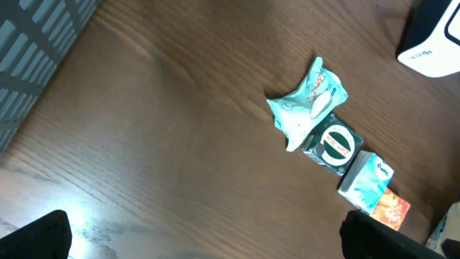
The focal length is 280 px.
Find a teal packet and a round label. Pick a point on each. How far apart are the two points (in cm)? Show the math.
Teal packet: at (302, 108), depth ≈ 36.2 cm
Round label: at (336, 139), depth ≈ 38.2 cm
Gap across the image ≈ 6.8 cm
Depth gap = 38.2 - 36.2 = 2.0 cm
Straight-line distance = √(gap across the image² + depth gap²) = √(6.8² + 2.0²) = 7.1 cm
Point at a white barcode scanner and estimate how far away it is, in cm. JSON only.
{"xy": [438, 48], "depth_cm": 38.9}
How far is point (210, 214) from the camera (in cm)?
36.8
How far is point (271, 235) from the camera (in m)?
0.39
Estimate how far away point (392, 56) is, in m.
0.44
